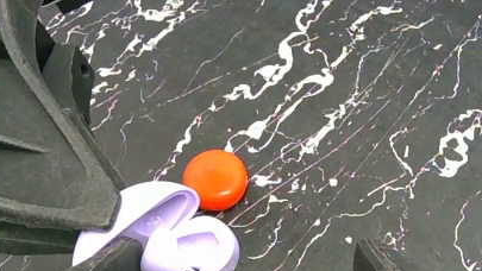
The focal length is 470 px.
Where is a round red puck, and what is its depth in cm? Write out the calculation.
Pixel: (216, 178)
Edge pixels: (200, 153), (236, 204)
Size in pixels = √((236 - 200)² + (204 - 153)²) = 62 px
Real size ≈ 4.9 cm
Distance = focal length · real size / size in pixels = 470 · 4.9 / 62 = 37.1 cm
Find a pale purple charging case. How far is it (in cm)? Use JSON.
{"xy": [195, 262], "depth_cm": 15.5}
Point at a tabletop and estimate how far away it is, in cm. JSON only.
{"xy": [463, 118], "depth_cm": 38.4}
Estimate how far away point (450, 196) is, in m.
0.35
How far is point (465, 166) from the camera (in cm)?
36.5
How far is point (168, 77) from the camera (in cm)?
42.6
